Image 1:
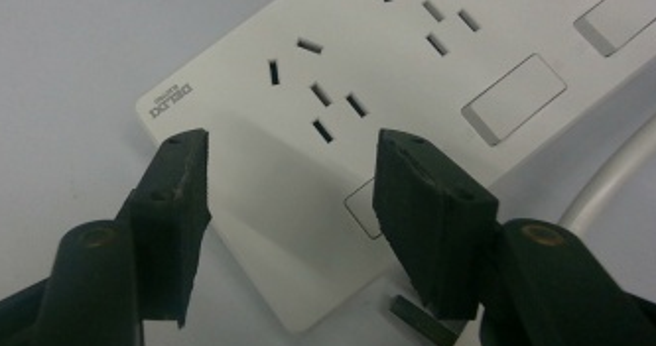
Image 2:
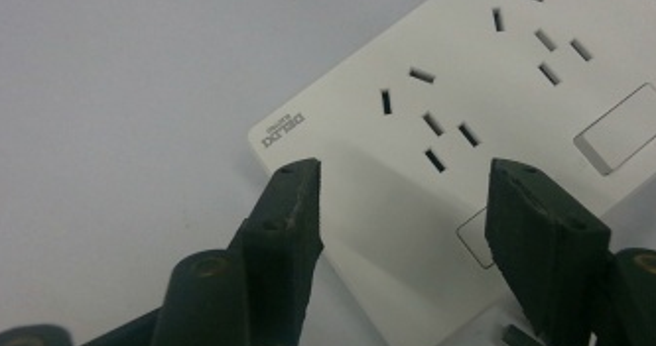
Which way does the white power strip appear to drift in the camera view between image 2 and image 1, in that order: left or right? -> Left.
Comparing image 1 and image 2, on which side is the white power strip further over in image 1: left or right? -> Left.
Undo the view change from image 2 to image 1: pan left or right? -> Left.
